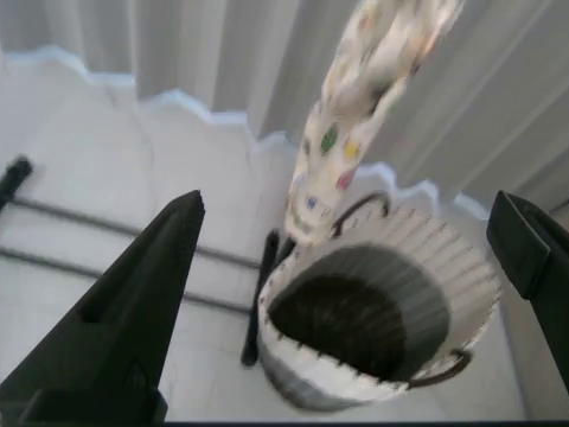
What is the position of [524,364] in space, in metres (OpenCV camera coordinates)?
(0.767, 0.485, 1.153)

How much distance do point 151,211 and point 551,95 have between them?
3.996ft

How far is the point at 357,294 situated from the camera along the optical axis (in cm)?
104.6

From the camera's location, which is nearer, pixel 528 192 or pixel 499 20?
pixel 499 20

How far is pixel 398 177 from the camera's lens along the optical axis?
1.43 m

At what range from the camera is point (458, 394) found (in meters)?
1.07

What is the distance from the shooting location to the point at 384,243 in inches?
35.02

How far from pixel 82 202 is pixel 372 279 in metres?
0.81

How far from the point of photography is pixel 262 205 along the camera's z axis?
1.25m

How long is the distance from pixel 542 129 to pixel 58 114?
152.4cm

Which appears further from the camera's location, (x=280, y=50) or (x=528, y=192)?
(x=528, y=192)

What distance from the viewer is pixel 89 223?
1056 mm

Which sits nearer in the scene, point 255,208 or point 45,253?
point 45,253

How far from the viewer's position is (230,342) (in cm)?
98.0

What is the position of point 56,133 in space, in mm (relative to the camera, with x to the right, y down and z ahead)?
(-672, -237, 1187)

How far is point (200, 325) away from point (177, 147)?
595mm

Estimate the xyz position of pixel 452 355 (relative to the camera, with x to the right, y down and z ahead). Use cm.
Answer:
(28.5, 24.1, 62.6)

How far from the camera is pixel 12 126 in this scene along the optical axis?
115.9 cm

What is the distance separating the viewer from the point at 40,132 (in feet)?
3.86

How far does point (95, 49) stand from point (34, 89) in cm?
22.2

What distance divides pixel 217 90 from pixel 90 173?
0.47m
